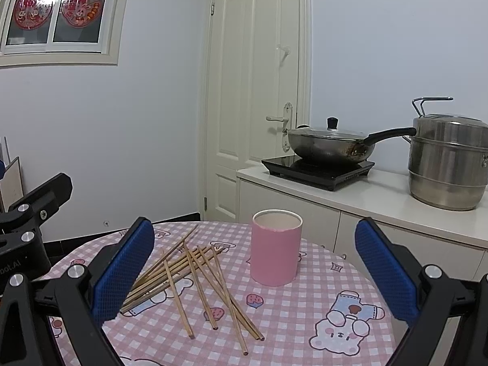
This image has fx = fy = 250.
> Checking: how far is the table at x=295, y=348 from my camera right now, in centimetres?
22.6
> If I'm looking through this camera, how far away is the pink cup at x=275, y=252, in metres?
0.349
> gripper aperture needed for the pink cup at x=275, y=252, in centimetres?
7.7
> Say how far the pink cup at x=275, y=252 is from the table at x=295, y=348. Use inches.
5.9
